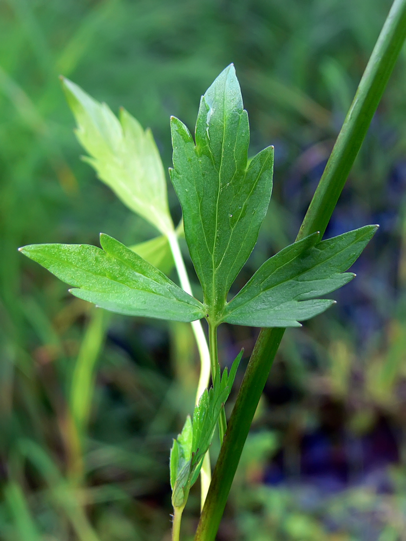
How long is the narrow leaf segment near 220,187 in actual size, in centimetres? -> About 4.3 centimeters
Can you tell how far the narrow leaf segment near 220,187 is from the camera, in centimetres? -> About 13.3 centimeters
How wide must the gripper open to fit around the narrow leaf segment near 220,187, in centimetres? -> About 1.7 centimeters
